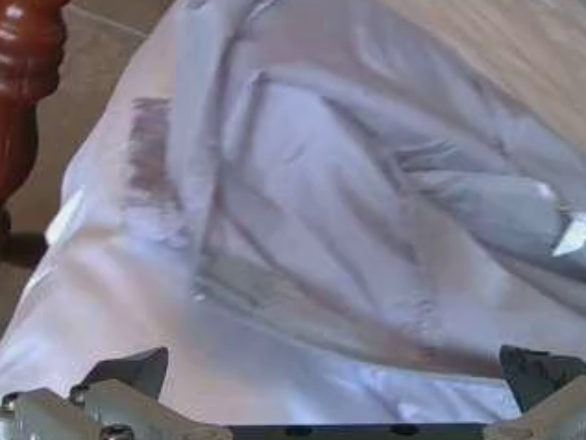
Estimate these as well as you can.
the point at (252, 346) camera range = 27.0 centimeters.
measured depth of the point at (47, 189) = 130.2 centimeters.
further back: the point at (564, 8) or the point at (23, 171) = The point at (564, 8).
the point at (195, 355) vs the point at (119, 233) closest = The point at (195, 355).
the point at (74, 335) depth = 24.9 centimeters.
